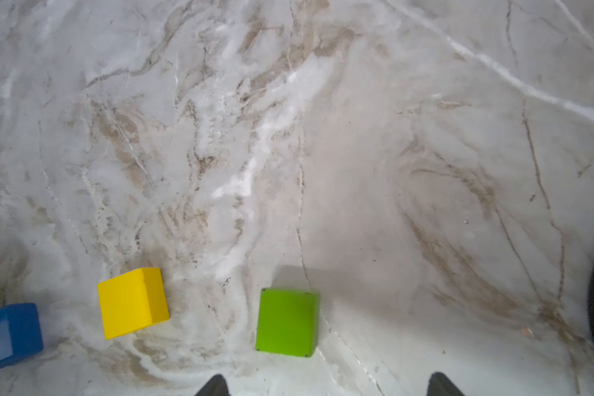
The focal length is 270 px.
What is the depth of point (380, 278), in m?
0.147
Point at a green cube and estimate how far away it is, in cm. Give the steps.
Location: (287, 322)
Edge pixels: (258, 319), (318, 325)
Size in pixels = √((318 − 258)² + (325 − 319)²) = 60 px
Actual size ≈ 3.1 cm
Depth = focal length × actual size / size in pixels = 270 × 3.1 / 60 = 13.9 cm
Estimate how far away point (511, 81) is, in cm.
15.1
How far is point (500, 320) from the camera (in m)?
0.137
